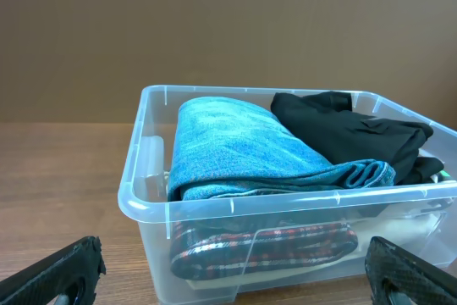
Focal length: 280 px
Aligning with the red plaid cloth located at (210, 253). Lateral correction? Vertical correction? 19 mm left and 83 mm down.
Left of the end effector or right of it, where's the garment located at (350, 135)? Right, as far as I can tell.
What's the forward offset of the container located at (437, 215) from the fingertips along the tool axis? Looks like 128 mm.
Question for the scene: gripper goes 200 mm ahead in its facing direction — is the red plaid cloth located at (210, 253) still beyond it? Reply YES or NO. NO
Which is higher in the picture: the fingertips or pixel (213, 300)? The fingertips are higher in the picture.
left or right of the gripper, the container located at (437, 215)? From what I can see, right.
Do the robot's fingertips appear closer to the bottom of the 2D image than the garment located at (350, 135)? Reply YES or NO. YES.
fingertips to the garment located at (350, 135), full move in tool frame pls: Using the gripper's own axes, the move from the fingertips to the garment located at (350, 135) is 122 mm right, 40 mm down and 201 mm forward.
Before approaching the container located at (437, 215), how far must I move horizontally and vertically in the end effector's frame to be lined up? Move the gripper 184 mm right and 89 mm down.
